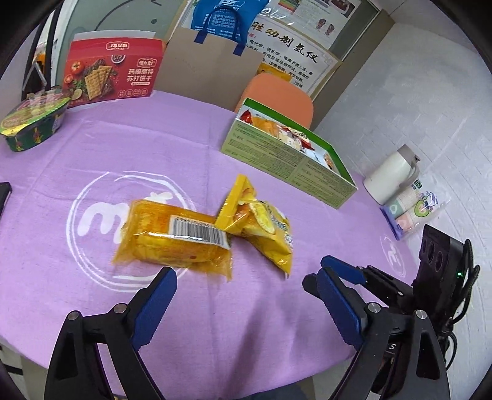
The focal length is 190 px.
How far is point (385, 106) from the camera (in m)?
0.65
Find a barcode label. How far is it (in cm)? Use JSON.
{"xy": [183, 228], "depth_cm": 14.4}
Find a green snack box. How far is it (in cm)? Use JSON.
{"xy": [280, 147], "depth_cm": 30.2}
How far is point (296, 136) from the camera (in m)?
0.37
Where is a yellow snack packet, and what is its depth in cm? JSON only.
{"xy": [246, 217], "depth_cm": 17.4}
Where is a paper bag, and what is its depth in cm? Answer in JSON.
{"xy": [205, 71], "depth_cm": 62.7}
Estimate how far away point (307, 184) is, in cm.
35.1
